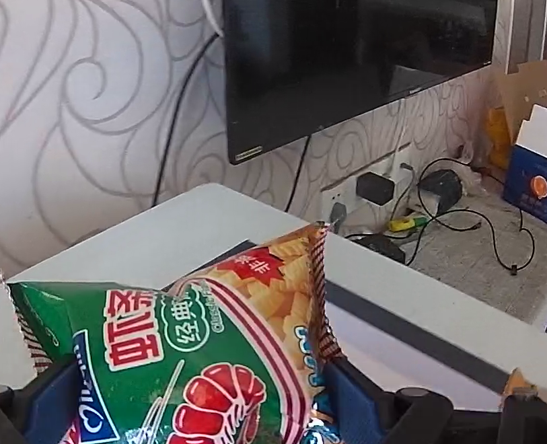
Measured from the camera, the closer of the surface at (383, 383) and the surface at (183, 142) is the surface at (383, 383).
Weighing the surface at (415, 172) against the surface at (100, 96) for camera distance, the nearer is the surface at (100, 96).
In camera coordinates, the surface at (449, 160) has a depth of 131.4 cm.
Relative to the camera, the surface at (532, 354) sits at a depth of 32.9 cm.
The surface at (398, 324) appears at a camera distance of 30.4 cm.
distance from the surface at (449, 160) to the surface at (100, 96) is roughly 103.6 cm
